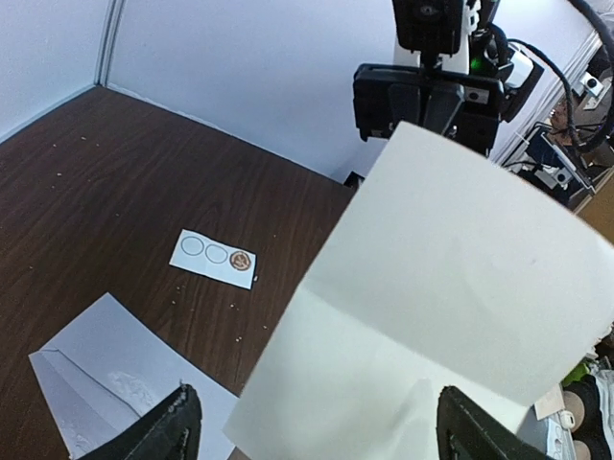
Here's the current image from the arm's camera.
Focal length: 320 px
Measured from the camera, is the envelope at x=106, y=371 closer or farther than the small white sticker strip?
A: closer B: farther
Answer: A
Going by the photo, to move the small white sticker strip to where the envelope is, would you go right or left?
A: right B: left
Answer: B
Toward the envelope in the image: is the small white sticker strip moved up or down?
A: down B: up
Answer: A
